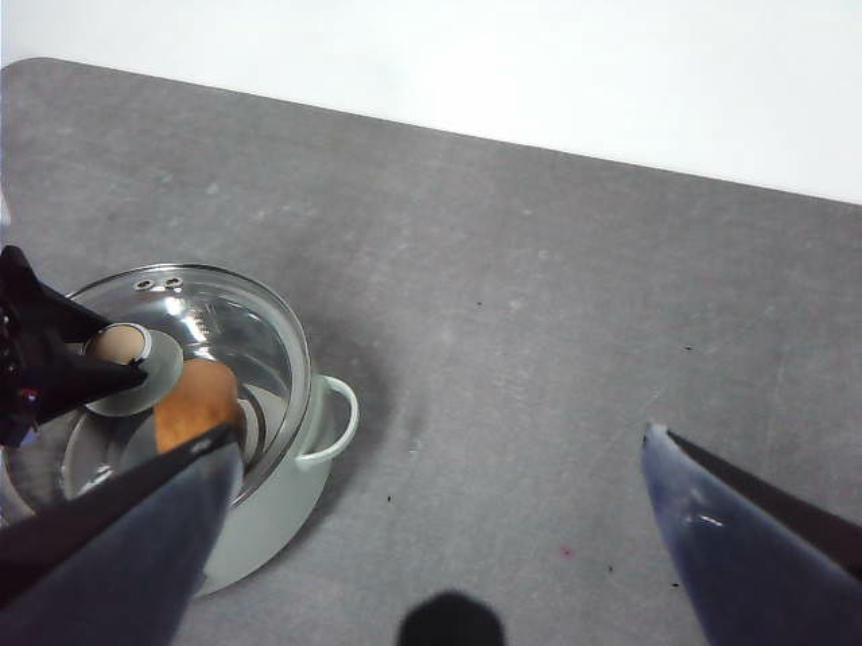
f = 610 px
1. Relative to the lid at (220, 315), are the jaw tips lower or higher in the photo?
Lower
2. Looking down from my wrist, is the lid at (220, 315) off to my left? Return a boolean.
True
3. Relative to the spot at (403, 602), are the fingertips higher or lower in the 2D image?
Higher
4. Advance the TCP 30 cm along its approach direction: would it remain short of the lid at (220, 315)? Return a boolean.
True
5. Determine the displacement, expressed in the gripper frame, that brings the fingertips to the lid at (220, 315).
Left: 18.8 cm, then down: 11.1 cm, then forward: 37.0 cm
